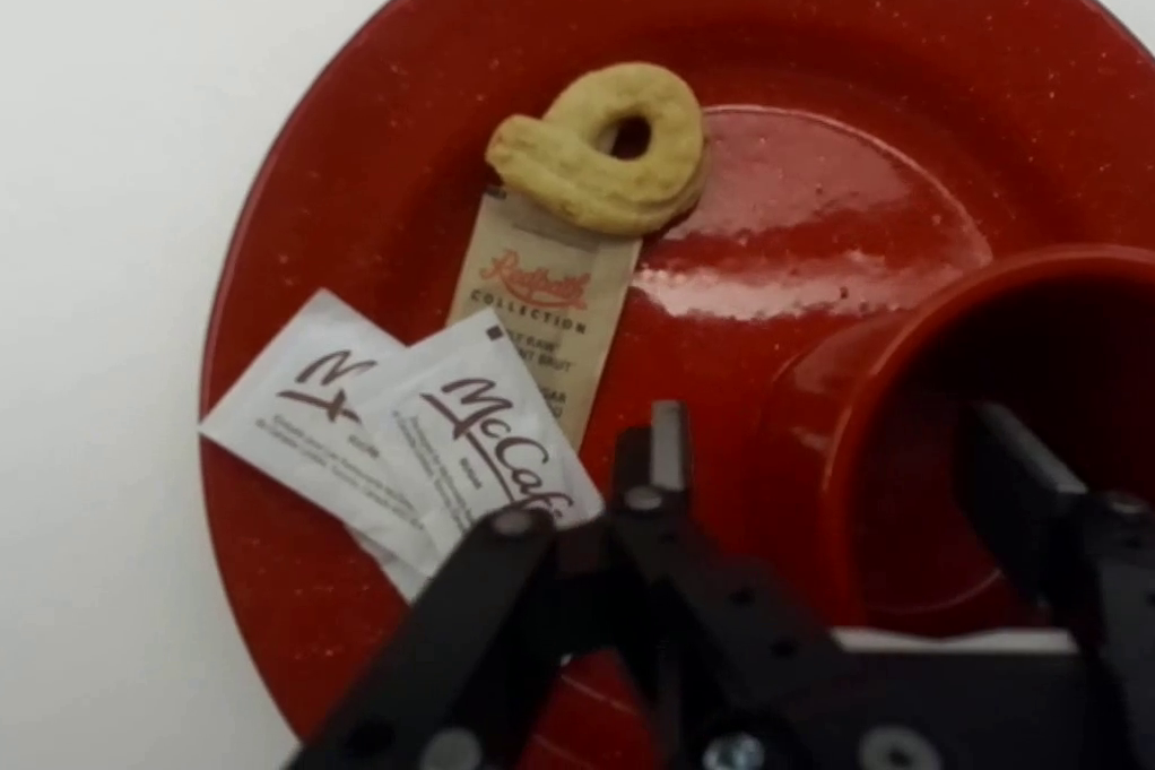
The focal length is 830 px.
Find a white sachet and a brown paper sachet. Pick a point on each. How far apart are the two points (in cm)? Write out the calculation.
White sachet: at (480, 457), depth ≈ 19.5 cm
Brown paper sachet: at (546, 270), depth ≈ 20.7 cm
Offset in the image plane ≈ 4.7 cm
Depth offset = 20.7 - 19.5 = 1.2 cm
Straight-line distance = sqrt(offset in the image plane^2 + depth offset^2) = sqrt(4.7^2 + 1.2^2) = 4.9 cm
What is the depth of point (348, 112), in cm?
19.3
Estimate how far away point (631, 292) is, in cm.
21.1
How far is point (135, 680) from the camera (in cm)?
20.7
